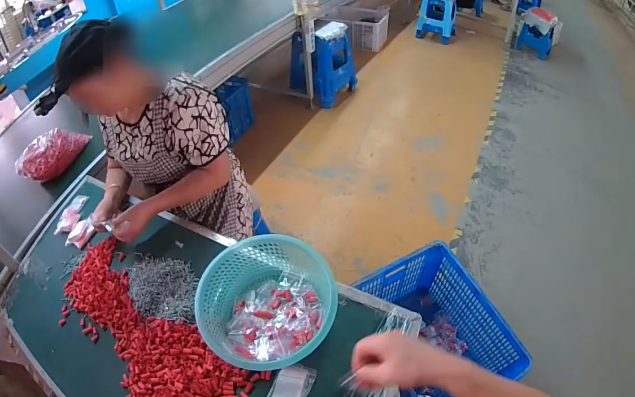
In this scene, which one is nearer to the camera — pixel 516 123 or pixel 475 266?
pixel 475 266

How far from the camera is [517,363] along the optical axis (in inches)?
39.14

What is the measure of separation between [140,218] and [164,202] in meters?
0.076

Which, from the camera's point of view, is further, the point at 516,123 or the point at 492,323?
the point at 516,123

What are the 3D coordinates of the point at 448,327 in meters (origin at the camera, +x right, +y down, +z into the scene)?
(0.567, 0.557, 1.365)

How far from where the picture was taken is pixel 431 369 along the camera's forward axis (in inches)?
14.12

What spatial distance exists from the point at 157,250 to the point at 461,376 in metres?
0.774

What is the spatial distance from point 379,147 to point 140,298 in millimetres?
1710

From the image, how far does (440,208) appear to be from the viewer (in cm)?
181.9

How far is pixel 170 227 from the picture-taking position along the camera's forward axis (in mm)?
868

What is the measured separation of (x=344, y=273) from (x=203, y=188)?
37.76 inches

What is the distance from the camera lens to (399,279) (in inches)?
54.21

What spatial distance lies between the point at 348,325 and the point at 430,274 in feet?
2.709

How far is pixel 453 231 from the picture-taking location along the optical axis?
1.707m

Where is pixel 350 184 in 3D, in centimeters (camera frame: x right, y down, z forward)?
(18.4, -8.0, 196.6)

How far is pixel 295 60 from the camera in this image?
7.428 feet

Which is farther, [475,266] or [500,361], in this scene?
[475,266]

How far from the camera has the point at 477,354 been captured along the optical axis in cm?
125.1

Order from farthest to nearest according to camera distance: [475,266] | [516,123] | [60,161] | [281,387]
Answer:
[516,123] > [475,266] > [60,161] > [281,387]

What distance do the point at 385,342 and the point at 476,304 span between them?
3.064 ft

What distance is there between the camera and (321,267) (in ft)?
2.169

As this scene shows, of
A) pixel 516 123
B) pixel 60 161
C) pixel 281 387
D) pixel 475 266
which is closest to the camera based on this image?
pixel 281 387

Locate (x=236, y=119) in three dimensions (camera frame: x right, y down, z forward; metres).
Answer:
(-0.522, -0.514, 2.174)
